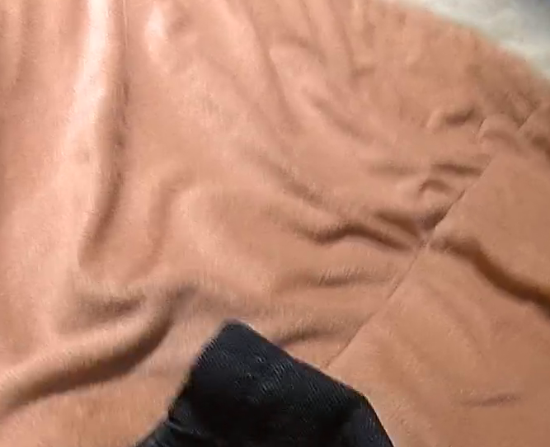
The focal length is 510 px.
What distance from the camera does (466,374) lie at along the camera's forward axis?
0.174 m

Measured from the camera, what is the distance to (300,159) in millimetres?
249

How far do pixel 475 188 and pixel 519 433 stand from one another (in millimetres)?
164

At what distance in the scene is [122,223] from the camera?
196 millimetres

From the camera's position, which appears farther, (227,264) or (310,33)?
(310,33)

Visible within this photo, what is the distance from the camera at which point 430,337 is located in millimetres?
186

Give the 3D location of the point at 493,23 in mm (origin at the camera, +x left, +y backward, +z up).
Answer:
(-210, -454, 216)

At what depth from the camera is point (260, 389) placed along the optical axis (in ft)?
0.415

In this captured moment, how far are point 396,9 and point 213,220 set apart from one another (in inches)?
13.19

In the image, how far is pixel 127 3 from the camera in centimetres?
26.8

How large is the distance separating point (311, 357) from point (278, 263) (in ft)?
0.142

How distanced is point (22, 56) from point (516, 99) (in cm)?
34.5

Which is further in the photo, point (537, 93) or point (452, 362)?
point (537, 93)

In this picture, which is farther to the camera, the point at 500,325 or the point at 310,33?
the point at 310,33

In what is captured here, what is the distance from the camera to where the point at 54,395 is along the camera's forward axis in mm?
154

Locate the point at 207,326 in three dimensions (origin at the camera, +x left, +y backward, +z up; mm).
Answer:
(23, -172, -35)

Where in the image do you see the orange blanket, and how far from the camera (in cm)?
[34,174], 19.7 cm

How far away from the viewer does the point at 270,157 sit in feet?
0.800
